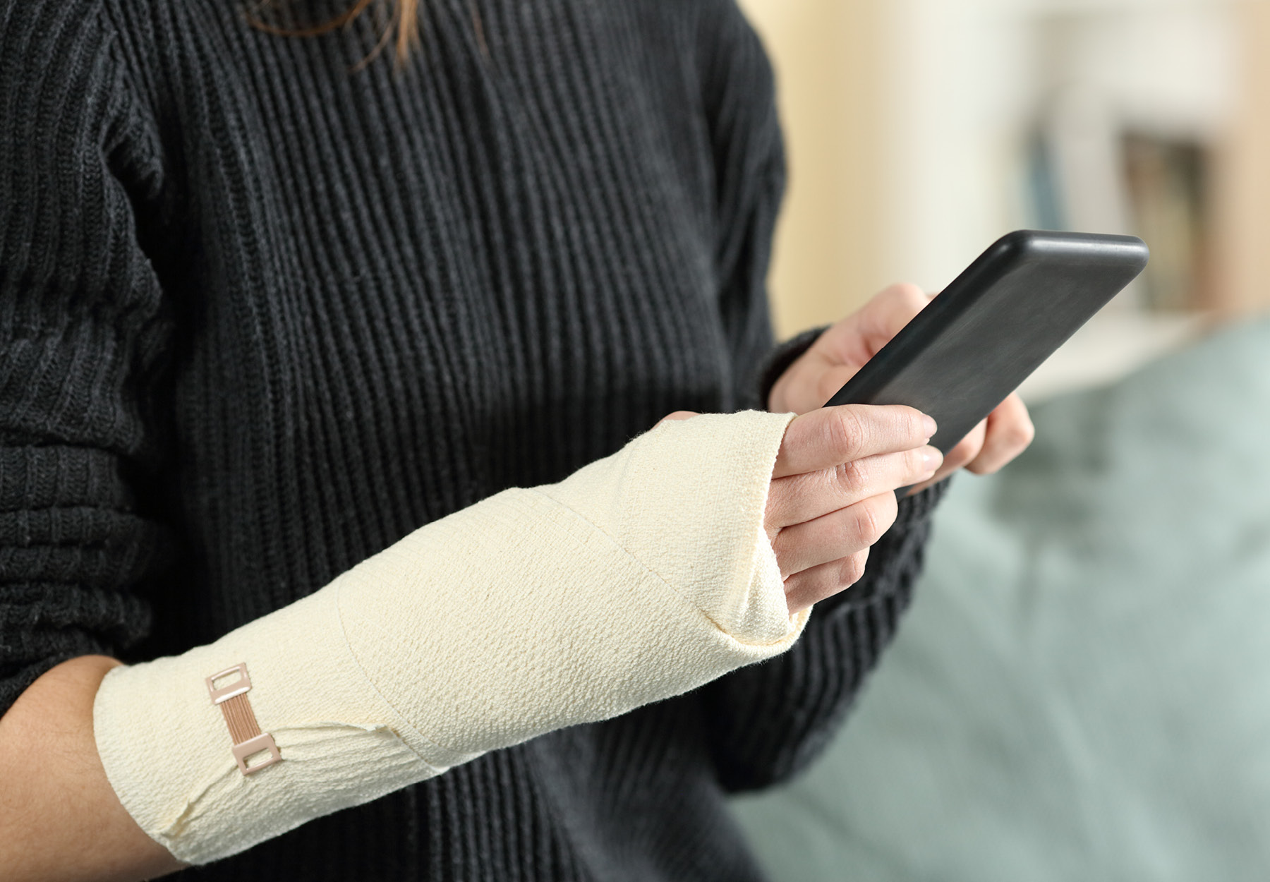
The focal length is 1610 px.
Need depth of the black smartphone at 996,327 from the camera.
Roughly 0.531 metres

Say the depth of the surface at 142,299.
Roughly 0.586 metres

Tell me the distance from the viewpoint to the surface at 449,701.
Roughly 0.527 metres

What's the as-the-crow-flies distance from the metal bandage clasp at 243,720 to the black smartphone at 996,327?
Roughly 0.281 metres

